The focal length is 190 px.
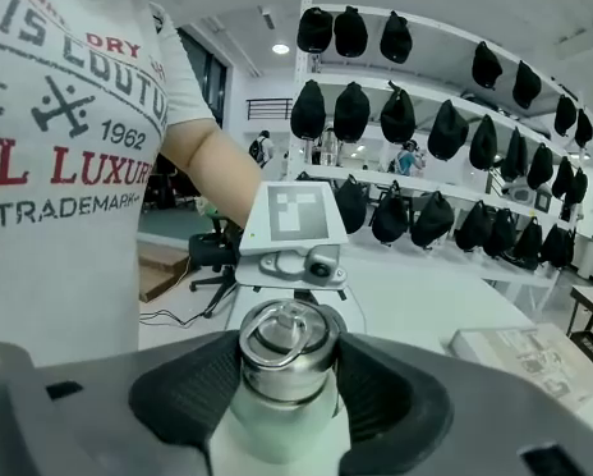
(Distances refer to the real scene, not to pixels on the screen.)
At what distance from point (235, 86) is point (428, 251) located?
6.567m

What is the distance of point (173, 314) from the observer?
4.403 ft

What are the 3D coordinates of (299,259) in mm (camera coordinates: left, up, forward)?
(-3, -17, 155)

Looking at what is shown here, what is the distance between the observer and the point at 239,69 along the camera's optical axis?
4680 millimetres

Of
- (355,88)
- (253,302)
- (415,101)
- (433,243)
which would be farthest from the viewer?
(433,243)

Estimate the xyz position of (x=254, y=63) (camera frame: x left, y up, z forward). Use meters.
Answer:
(1.235, 5.331, 4.619)

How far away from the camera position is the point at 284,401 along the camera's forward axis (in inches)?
3.22

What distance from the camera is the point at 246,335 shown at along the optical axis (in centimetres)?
8.7

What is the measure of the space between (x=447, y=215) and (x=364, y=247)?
0.409 metres

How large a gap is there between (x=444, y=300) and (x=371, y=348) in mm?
406

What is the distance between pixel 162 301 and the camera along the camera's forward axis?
4.751ft

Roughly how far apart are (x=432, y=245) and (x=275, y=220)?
1031mm

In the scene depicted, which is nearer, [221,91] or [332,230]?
[332,230]

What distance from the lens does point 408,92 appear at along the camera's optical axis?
0.655m

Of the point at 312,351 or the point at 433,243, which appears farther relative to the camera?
the point at 433,243

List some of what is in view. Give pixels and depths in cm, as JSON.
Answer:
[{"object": "brushed-steel lid", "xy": [289, 352], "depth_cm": 8.0}]

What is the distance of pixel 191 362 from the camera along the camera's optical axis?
0.195 feet

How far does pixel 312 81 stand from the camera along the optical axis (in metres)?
0.673
